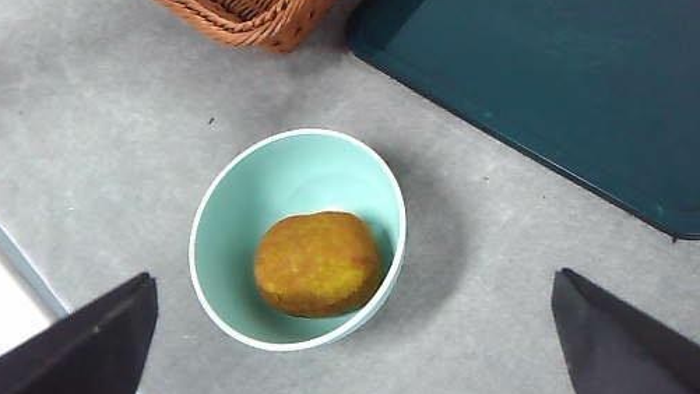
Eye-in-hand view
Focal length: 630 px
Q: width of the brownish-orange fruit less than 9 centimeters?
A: yes
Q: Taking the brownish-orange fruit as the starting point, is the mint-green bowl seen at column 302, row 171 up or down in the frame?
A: up
